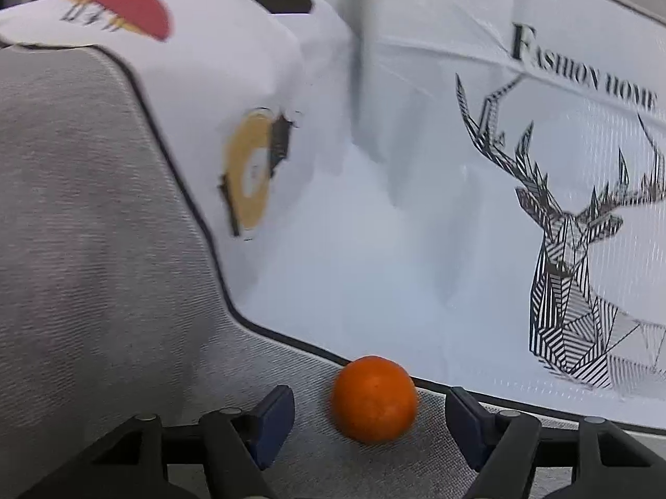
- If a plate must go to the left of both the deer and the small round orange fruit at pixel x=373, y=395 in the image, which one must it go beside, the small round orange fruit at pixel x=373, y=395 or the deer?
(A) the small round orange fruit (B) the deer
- A
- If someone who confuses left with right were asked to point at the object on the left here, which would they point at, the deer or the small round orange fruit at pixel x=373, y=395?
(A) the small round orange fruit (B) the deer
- B
